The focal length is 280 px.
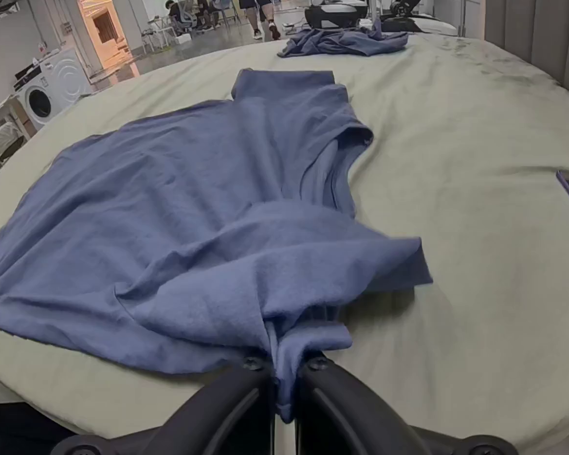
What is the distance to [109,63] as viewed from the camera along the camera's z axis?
5.68 metres

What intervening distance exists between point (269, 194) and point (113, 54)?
27.812ft

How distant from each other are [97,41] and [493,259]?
28.845 ft

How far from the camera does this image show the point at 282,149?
12.20 inches

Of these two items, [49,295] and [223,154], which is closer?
[49,295]

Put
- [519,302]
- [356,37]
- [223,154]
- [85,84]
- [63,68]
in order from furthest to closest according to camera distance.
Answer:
[85,84]
[63,68]
[356,37]
[223,154]
[519,302]

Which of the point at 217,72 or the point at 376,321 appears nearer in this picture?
the point at 376,321

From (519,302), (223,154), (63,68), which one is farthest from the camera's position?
(63,68)

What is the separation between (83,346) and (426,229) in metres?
0.31

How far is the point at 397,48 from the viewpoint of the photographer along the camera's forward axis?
0.61 m

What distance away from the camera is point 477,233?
21.0cm

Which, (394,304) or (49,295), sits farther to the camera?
(49,295)

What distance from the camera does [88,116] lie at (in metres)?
0.72

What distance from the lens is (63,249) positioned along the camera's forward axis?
262 mm

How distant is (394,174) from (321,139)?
0.09 meters

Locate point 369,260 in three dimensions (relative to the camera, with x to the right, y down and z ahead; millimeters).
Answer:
(43, 17, 137)

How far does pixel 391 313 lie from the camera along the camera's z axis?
0.590 ft

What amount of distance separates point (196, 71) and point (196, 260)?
0.76 m

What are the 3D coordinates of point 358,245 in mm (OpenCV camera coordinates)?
(39, 9, 141)

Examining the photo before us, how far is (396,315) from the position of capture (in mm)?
179

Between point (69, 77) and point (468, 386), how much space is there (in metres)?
3.45

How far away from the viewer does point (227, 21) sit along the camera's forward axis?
5.39 m

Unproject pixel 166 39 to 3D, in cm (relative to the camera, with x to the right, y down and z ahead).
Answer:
(-268.4, -431.0, 502.7)
